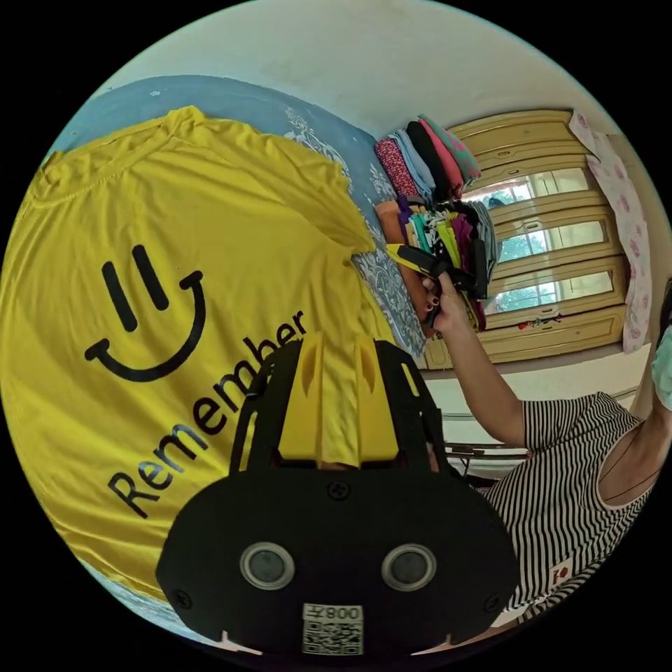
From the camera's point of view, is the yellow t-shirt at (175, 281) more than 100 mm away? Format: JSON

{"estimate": true}

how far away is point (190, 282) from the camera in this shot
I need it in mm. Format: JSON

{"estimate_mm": 215}

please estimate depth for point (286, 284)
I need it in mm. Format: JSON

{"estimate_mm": 330}

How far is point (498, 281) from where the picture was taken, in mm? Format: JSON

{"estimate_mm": 1477}

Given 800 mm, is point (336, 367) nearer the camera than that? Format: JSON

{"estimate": true}

